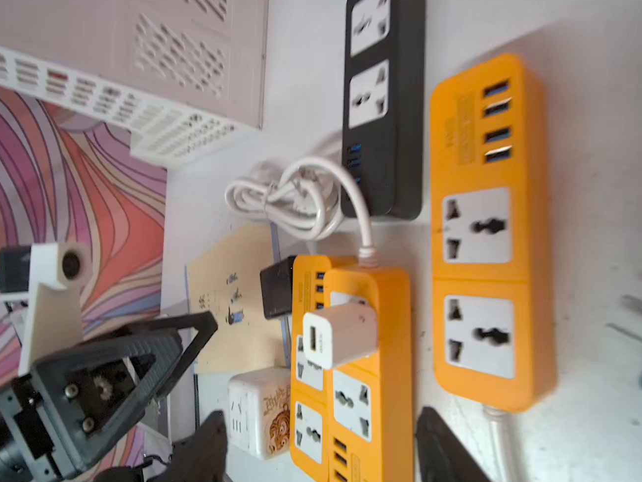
end effector tip to the white plug near [339, 332] distance ... 9 cm.
L/R of the white charger near [260, 390] w.r.t. gripper ... Left.
the white charger near [260, 390] forward offset from the jaw tips along the gripper's pointing direction ... 13 cm.
